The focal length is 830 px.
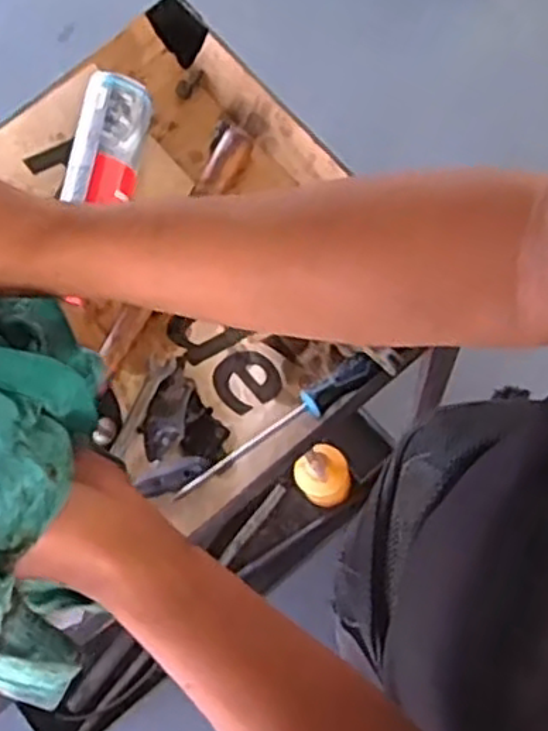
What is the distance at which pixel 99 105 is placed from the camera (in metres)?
0.811

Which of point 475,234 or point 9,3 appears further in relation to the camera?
point 9,3

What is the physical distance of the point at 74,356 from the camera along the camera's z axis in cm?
42.1

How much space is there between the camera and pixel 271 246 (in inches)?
15.35

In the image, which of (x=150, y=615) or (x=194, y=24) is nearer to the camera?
(x=150, y=615)

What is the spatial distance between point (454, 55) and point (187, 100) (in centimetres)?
149.6

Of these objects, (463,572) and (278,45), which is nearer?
(463,572)

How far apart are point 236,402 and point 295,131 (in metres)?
0.269

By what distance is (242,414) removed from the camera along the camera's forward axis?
776mm

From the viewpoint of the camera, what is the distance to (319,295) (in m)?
0.406

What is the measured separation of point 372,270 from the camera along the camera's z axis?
40.0 centimetres

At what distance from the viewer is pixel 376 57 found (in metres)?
2.231

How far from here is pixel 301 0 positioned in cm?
220.3

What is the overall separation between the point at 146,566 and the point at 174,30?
0.680 m

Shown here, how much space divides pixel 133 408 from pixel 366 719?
1.506 ft

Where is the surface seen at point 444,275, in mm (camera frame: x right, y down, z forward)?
(82, -43, 405)

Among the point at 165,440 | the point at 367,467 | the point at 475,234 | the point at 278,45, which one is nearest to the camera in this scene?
the point at 475,234

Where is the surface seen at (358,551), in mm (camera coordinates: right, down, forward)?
(64, 141, 620)

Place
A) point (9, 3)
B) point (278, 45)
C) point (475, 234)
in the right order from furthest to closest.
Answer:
point (278, 45) → point (9, 3) → point (475, 234)

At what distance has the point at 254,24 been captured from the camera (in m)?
2.246

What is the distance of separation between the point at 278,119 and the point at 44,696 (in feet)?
2.031

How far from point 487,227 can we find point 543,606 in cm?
17.9

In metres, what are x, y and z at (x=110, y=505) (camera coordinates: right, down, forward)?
(-0.071, 0.062, 0.362)
